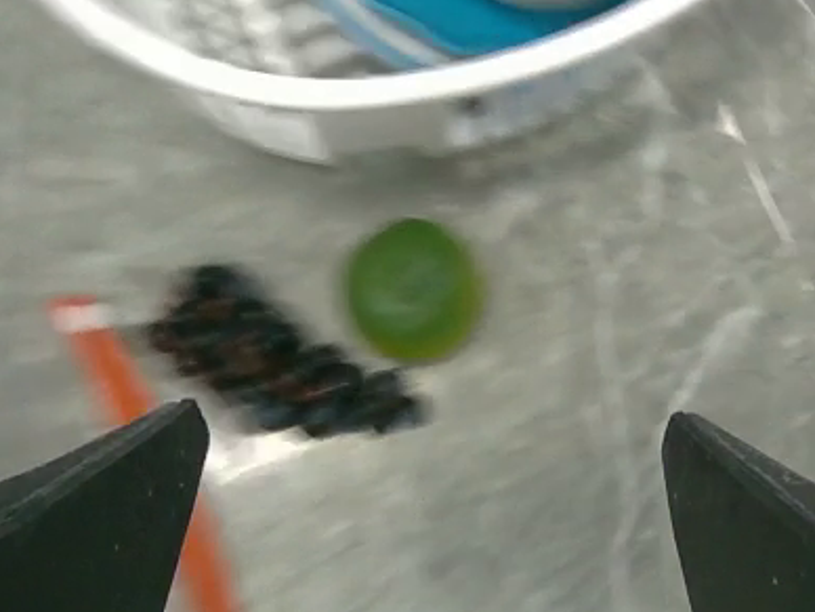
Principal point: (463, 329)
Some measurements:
What is the vector from the point where the gripper's fingertips close together to the orange strip? Camera axes: x right, y down, z forward. Unit: mm.
=> [-209, -26, 306]
Please provide the camera-relative position of the green lime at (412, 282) as an (x, y, z) triple in mm, using the convention x right, y down, z forward.
=> [-25, -23, 412]
